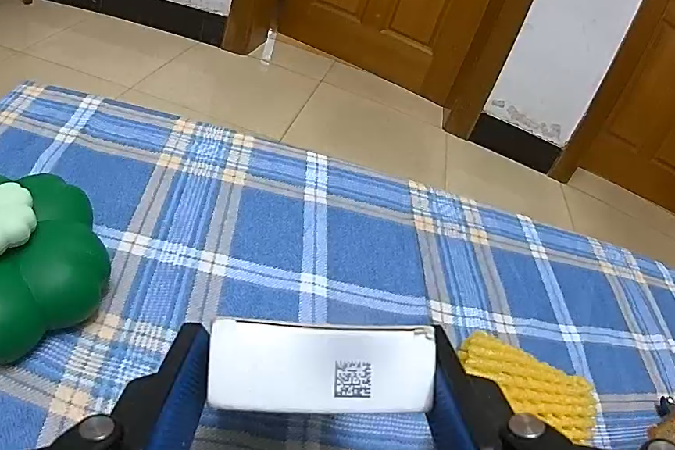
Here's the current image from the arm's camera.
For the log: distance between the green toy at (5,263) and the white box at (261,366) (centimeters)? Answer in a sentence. The Euclidean distance from the green toy at (5,263) to the white box at (261,366) measures 11.7 cm.
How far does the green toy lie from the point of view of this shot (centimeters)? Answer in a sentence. The depth at the green toy is 15.0 cm.
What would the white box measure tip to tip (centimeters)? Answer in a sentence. The estimate for the length of the white box is 4.9 cm.
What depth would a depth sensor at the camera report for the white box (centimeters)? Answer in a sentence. Looking through the camera, the white box is about 9.8 cm away.
